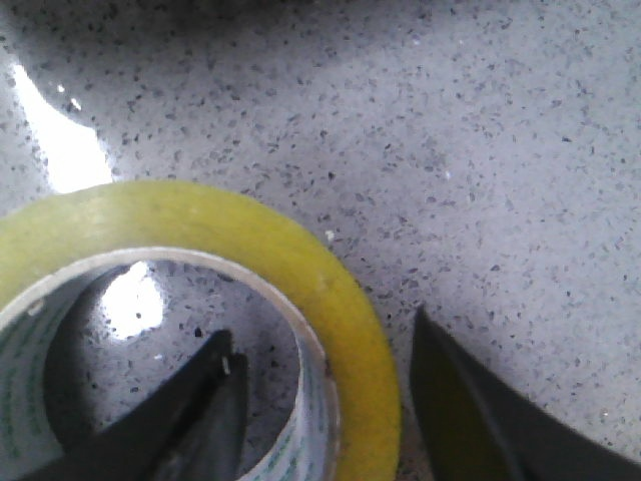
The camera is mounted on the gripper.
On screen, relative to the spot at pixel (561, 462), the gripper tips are higher.
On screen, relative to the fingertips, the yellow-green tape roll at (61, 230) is higher.
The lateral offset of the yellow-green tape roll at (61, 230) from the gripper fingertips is 5.6 centimetres left.
